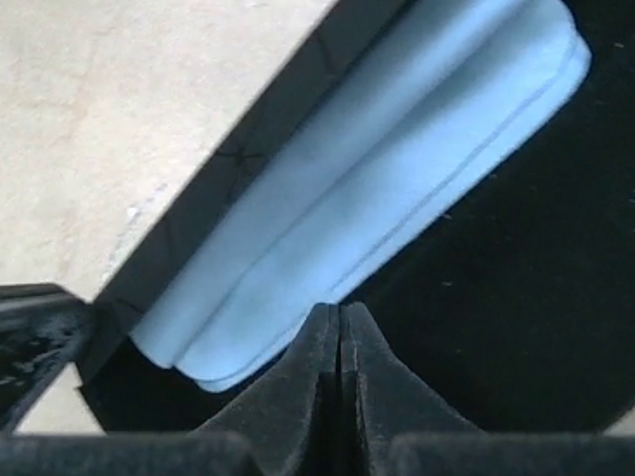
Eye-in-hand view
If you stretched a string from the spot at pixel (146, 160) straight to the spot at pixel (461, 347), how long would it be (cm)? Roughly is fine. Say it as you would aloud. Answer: eleven centimetres
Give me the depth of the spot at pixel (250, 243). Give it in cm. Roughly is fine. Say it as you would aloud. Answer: seventeen centimetres
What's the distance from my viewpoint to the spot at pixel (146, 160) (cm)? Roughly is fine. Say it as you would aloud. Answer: twenty centimetres
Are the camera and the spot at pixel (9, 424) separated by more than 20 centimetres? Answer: no
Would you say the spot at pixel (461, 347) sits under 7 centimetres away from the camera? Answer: no
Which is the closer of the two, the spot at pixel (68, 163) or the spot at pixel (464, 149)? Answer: the spot at pixel (464, 149)
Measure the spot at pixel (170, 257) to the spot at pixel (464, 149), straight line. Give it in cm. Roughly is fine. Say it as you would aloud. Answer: seven centimetres
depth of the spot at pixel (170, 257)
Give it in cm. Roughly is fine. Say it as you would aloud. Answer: sixteen centimetres
